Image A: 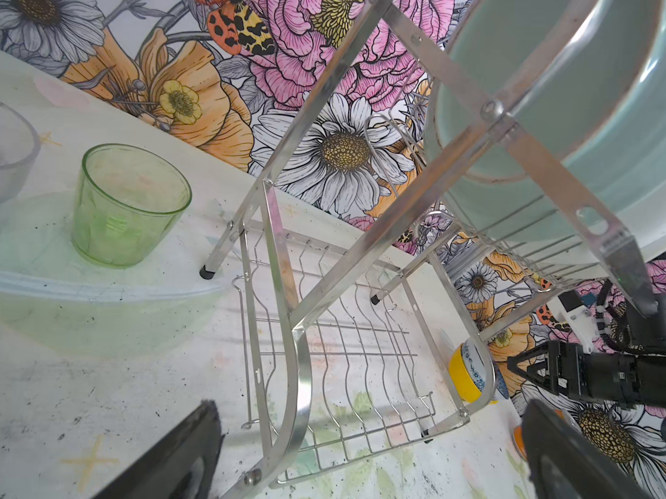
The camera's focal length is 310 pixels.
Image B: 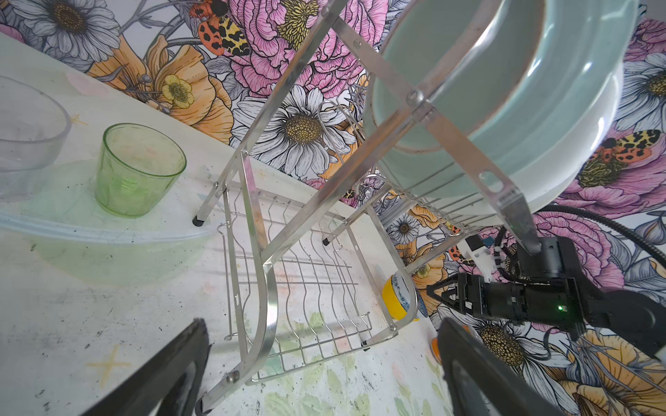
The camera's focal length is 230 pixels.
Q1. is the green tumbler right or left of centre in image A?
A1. left

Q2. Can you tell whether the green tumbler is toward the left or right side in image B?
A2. left

